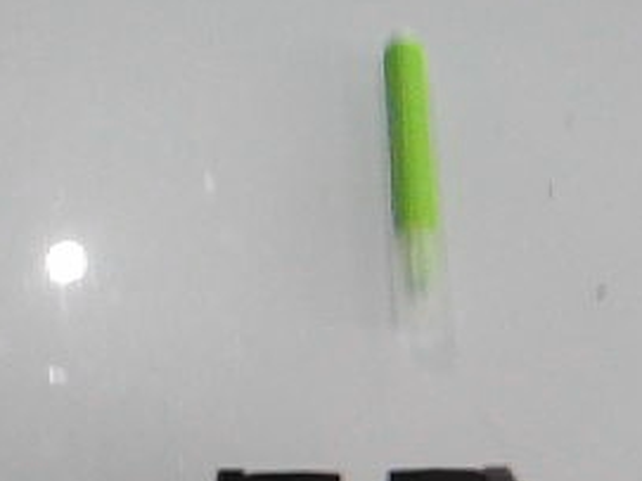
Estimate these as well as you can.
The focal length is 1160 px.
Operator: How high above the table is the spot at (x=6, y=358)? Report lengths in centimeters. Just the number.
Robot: 0.0
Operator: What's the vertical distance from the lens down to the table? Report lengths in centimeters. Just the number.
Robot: 35.3
